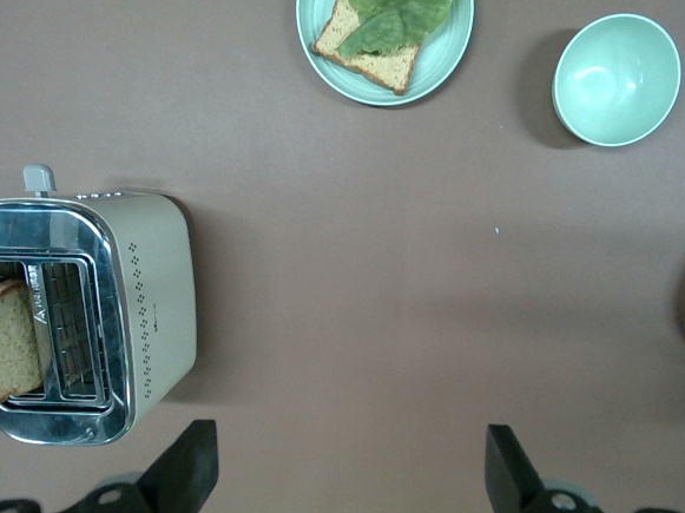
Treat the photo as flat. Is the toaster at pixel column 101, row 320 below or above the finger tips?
Above.
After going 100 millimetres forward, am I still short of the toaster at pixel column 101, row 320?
Yep.
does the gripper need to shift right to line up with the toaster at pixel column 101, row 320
Nope.
